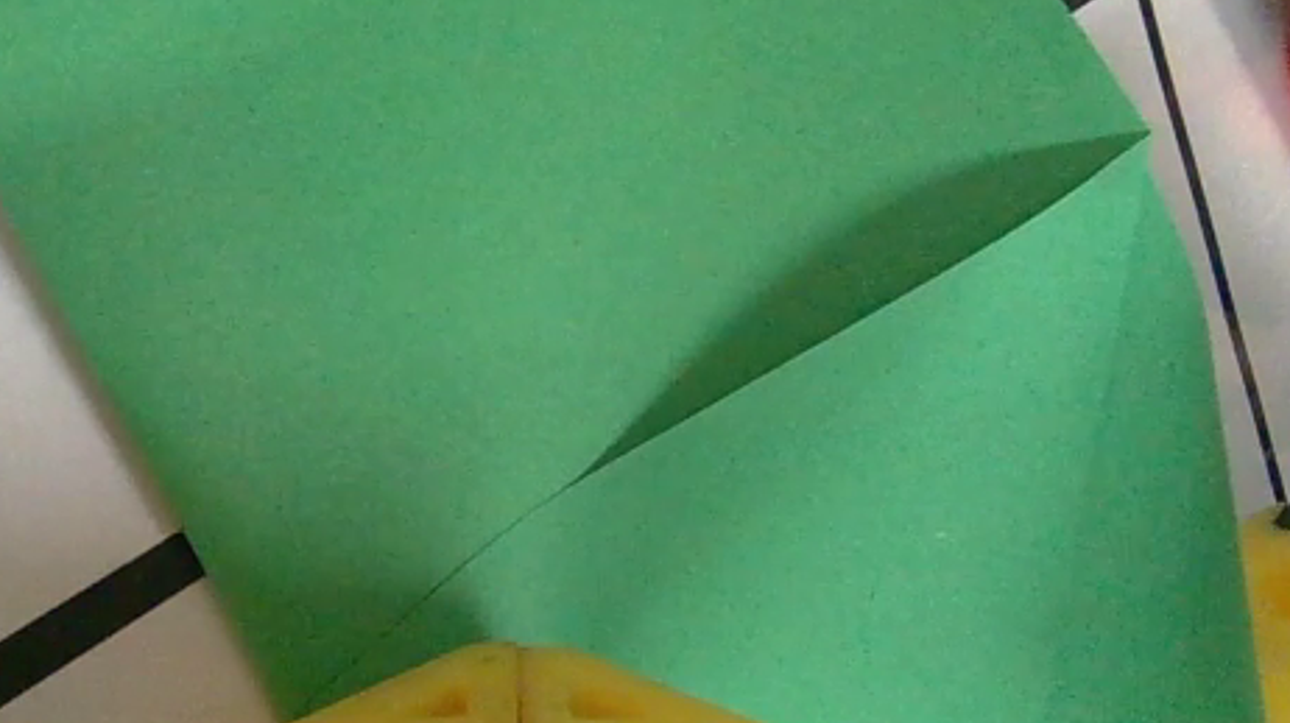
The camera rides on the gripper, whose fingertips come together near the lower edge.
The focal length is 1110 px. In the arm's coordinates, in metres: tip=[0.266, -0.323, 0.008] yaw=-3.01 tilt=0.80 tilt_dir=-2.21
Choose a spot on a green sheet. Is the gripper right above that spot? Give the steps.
Green sheet: pixel (579, 199)
Spot straight below the gripper: (492, 699)
Error right in the picture: about 0.008 m
Error up in the picture: about 0.044 m
Picture right, in the arm's axes = (cos(yaw), sin(yaw)) = (cos(-3.01), sin(-3.01)) = (-0.991, -0.131)
Picture up, in the arm's axes = (-sin(yaw), cos(yaw)) = (0.131, -0.991)
Move = error right * picture right + error up * picture up = 0.008 * (-0.991, -0.131) + 0.044 * (0.131, -0.991) = (-0.002, -0.045) m
Target = tip + move = (0.266, -0.323) + (-0.002, -0.045) = (0.264, -0.368) m
Length of the move = sqrt((-0.002)^2 + (-0.045)^2) = 0.045 m
Lined up (within 0.02 m)? 0.045 >= 0.02, so no
